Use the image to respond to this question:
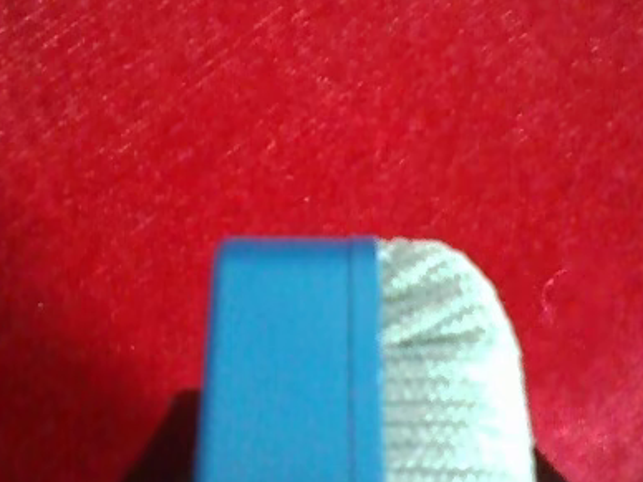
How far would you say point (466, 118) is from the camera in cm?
17.7

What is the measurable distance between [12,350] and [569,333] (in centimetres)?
10.9

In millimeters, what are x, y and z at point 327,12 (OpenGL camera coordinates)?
(1, 36, -160)

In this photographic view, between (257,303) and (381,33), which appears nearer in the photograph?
(257,303)

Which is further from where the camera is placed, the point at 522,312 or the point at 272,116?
the point at 522,312

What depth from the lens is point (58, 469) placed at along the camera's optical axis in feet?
0.562

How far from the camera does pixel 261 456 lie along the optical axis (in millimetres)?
77

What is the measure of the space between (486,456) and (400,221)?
0.329 ft

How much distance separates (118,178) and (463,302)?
82 millimetres

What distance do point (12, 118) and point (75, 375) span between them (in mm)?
45

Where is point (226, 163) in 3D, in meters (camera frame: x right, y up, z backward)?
(-0.015, 0.013, -0.163)

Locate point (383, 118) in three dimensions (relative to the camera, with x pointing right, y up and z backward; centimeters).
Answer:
(1.1, 2.1, -17.1)

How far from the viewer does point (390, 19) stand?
6.48 inches

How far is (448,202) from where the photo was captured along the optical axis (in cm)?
18.3

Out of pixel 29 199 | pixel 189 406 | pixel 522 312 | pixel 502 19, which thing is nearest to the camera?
pixel 189 406

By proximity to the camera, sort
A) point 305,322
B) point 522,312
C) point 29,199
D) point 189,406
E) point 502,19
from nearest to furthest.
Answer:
point 305,322
point 189,406
point 29,199
point 502,19
point 522,312

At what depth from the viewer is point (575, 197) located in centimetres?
19.4

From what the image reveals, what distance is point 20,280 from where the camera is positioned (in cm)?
15.6

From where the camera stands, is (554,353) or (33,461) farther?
(554,353)

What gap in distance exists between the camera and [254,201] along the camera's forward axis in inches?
6.58

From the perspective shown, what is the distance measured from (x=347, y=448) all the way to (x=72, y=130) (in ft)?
0.296

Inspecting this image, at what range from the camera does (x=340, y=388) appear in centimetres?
7.9
